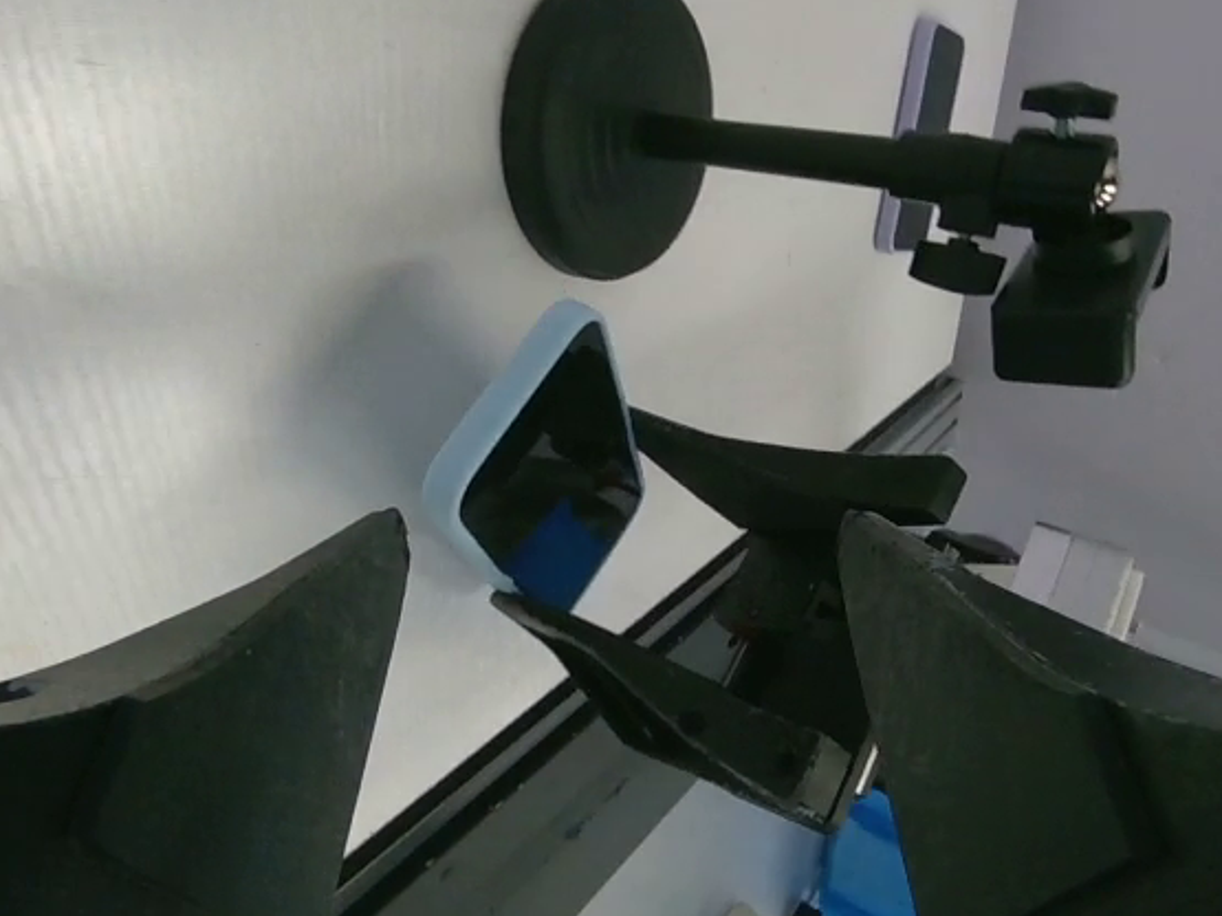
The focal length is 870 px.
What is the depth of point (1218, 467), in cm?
77.1
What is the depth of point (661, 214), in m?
0.350
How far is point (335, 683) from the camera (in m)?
0.114
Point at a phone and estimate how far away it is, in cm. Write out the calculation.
Location: (544, 456)
Endpoints: (478, 565), (618, 379)
Apparent size = √((618 − 478)² + (565 − 379)²) = 233 px
Physical size ≈ 7.3 cm
Distance from the camera = focal length × physical size / apparent size = 870 × 7.3 / 233 = 27.3 cm
